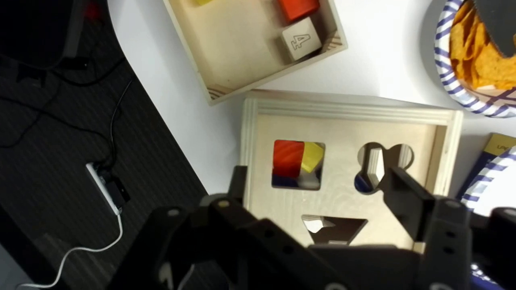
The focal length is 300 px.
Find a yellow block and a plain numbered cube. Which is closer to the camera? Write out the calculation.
Yellow block: at (314, 151), depth ≈ 21.4 cm
Plain numbered cube: at (301, 40), depth ≈ 28.0 cm
Depths: 21.4 < 28.0
Closer to the camera: yellow block
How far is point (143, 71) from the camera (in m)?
0.318
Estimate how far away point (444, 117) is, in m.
0.186
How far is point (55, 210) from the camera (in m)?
1.236
